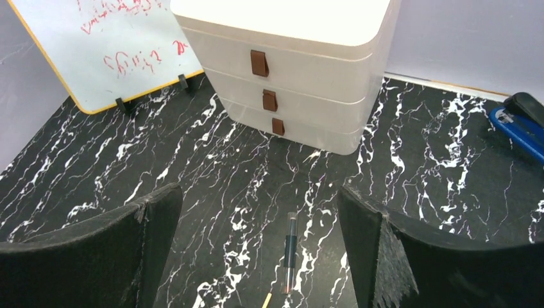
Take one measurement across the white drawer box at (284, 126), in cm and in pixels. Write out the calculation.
Actual size: about 26.0 cm
Edge pixels: (228, 115), (359, 142)
Size in the image = sqrt((359 - 228)^2 + (142 - 115)^2) = 134 px
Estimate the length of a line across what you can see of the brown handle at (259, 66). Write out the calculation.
Actual size: about 3.2 cm
Edge pixels: (258, 51), (260, 75)
Size in the image = sqrt((260 - 258)^2 + (75 - 51)^2) = 24 px
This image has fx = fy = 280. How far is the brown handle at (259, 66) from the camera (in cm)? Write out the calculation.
Distance from the camera = focal length * actual size / size in the image = 280 * 3.2 / 24 = 37.3 cm
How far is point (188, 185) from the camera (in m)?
0.529
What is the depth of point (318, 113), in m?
0.413
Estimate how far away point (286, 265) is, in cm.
43.0
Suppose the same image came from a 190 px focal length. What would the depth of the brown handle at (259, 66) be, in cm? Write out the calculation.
Distance from the camera = focal length * actual size / size in the image = 190 * 3.2 / 24 = 25.3 cm
